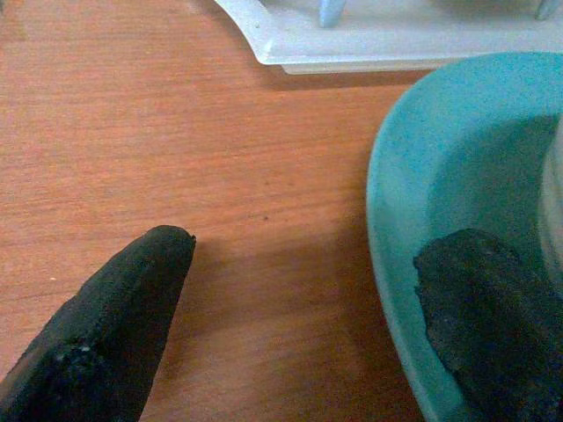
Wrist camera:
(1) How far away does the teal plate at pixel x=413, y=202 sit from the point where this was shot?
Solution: It's about 0.11 metres away.
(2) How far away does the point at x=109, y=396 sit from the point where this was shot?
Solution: It's about 0.06 metres away.
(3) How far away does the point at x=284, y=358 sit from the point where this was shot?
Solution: It's about 0.10 metres away.
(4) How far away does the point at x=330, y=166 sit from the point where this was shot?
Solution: It's about 0.14 metres away.
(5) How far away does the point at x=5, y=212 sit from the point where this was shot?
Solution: It's about 0.12 metres away.
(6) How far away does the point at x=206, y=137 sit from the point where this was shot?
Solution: It's about 0.15 metres away.
